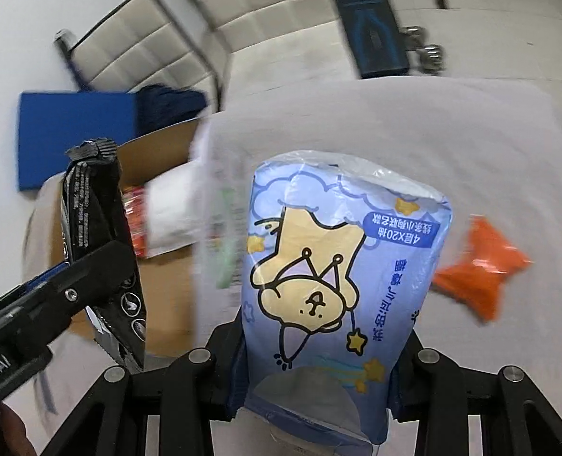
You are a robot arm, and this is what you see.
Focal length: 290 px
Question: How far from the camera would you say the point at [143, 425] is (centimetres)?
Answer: 6.8 cm

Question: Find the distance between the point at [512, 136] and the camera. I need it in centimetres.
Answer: 27.4 cm

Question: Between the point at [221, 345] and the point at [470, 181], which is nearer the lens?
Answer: the point at [221, 345]

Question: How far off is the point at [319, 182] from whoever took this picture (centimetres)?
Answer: 8.3 cm

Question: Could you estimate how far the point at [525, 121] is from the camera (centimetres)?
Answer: 26.9 cm

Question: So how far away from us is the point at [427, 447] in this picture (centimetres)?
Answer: 4.4 cm

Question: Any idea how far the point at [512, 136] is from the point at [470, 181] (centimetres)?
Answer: 9.6 cm

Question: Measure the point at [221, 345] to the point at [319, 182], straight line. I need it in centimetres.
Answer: 5.8 cm

